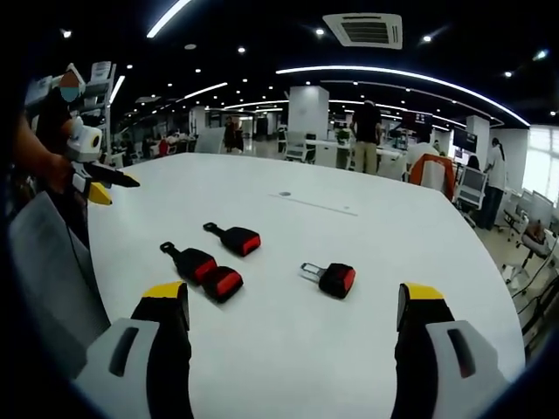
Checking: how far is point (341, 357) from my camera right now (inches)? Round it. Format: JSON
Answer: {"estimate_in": 6}
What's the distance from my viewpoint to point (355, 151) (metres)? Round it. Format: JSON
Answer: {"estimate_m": 2.81}
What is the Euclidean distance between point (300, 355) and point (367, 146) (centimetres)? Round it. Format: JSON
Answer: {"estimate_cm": 307}
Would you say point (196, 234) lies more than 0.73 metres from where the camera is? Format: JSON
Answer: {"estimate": false}
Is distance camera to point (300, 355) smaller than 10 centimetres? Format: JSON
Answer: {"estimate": false}
